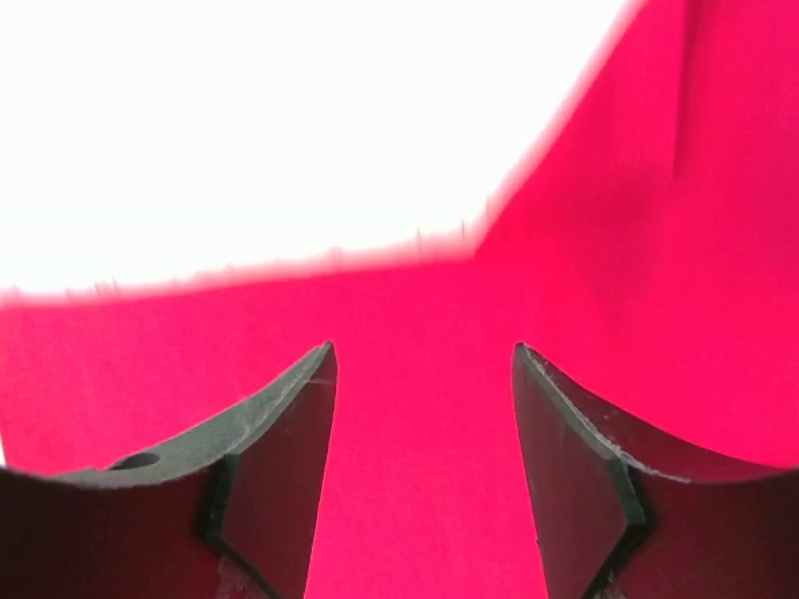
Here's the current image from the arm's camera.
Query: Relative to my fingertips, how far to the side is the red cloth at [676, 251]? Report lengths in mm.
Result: right 113 mm
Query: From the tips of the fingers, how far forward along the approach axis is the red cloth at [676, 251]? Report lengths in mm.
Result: 82 mm
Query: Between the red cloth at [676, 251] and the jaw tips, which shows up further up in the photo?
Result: the red cloth at [676, 251]
